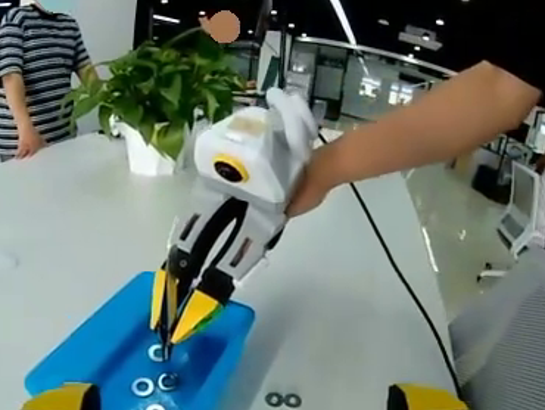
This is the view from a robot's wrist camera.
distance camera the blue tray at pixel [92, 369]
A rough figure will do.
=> 20 centimetres from the camera.
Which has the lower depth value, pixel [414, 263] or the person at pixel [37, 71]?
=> pixel [414, 263]
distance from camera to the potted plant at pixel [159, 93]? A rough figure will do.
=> Around 55 centimetres.
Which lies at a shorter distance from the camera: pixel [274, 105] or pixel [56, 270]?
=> Pixel [274, 105].
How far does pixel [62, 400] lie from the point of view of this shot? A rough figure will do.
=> 7 centimetres.
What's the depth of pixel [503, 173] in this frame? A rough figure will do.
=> Its depth is about 387 centimetres.
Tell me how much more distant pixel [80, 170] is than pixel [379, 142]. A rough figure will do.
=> Estimated 41 centimetres.
